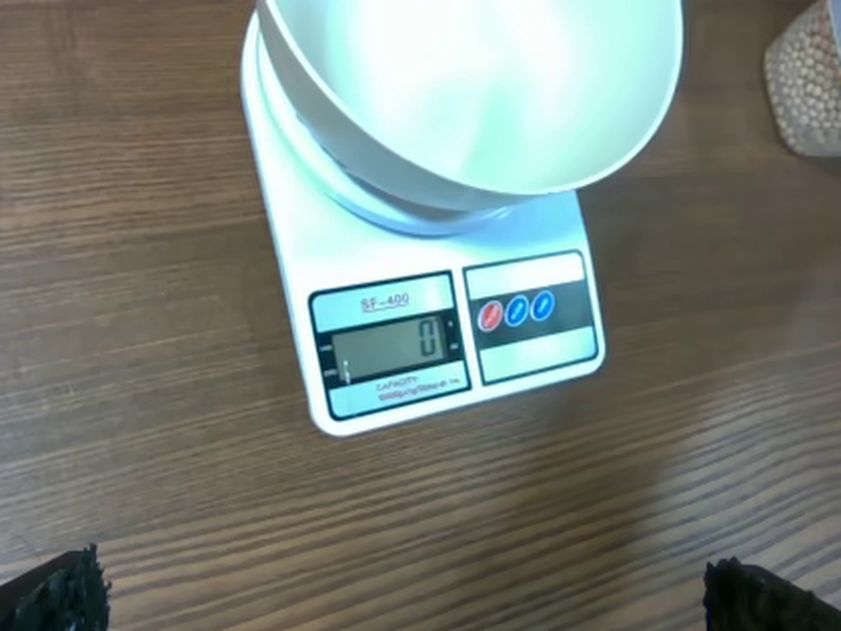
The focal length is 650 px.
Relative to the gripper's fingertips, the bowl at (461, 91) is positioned two centimetres to the right, five centimetres up and twenty-four centimetres forward.
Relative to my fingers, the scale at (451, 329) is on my right.
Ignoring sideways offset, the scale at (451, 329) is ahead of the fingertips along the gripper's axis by twenty centimetres.
